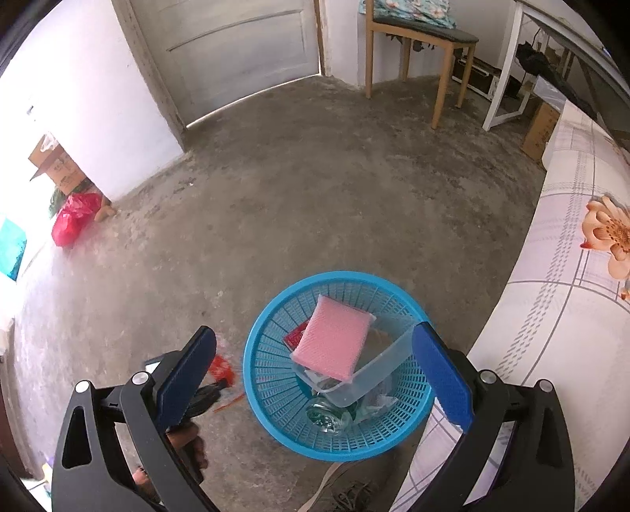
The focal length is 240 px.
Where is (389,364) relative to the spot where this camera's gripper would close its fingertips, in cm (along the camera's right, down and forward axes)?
(9.2, 8.9, 13.5)

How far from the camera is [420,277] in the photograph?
1.772 feet

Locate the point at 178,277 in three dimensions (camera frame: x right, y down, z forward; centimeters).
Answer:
(-36.6, 4.9, 59.3)

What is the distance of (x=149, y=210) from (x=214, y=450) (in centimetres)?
79.0

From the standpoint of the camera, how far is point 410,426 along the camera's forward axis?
0.744ft

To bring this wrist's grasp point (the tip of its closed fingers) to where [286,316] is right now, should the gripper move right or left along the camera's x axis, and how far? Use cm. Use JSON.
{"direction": "left", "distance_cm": 3.7}

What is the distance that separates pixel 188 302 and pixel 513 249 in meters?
0.933

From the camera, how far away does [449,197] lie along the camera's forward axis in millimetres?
638

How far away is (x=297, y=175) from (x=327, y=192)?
0.118 metres

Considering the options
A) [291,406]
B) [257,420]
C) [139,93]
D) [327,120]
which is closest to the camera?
[291,406]

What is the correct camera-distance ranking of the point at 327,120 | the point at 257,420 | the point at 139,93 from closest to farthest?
the point at 257,420, the point at 139,93, the point at 327,120

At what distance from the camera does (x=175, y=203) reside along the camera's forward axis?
2.361 feet

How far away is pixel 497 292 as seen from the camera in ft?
1.637

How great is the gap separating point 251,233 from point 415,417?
56.0 centimetres

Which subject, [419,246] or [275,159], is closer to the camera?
[419,246]

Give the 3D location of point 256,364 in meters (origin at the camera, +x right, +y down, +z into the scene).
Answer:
(-0.073, 0.136, 0.289)

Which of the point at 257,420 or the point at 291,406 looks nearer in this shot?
the point at 291,406

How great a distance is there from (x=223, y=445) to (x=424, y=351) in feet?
1.758

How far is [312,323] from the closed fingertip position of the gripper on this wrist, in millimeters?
200

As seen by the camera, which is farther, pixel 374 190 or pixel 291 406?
pixel 374 190

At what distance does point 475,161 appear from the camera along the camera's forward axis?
71.0 centimetres

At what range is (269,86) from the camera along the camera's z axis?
101.3 cm

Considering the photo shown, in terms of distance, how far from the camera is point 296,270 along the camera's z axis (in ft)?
1.884

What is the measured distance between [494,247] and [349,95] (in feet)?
2.973

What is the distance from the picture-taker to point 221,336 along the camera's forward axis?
20.28 inches

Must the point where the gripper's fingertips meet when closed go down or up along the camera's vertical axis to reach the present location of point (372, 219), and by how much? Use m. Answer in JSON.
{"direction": "up", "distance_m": 0.144}

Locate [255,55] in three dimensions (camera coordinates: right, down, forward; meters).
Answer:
(-0.273, -0.983, 0.831)
